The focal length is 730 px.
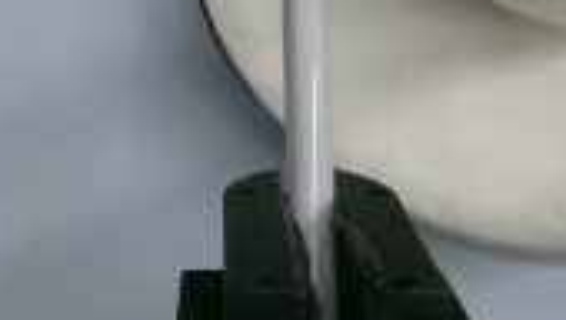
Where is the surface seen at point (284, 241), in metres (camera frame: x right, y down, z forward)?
(0.000, 0.009, 0.083)

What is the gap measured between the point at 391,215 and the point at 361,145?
0.106m

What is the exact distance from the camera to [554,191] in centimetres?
19.7

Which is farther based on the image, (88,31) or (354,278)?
(88,31)

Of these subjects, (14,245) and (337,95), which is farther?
(337,95)

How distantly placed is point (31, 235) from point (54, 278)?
1.3cm

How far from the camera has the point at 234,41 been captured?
0.187 m

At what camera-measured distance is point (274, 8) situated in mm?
209

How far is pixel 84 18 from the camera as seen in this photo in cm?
21.0

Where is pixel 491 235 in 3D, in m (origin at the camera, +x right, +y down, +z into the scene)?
(0.050, 0.018, 0.178)

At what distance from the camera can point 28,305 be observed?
17.5 cm

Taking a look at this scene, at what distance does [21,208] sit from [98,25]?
0.196 feet

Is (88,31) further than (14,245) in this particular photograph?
Yes

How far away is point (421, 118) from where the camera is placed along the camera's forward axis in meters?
0.204

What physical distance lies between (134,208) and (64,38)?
0.186 ft

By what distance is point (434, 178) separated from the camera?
19.5 cm

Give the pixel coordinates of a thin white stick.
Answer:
[304,38]

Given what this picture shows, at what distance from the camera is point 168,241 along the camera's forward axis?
186mm
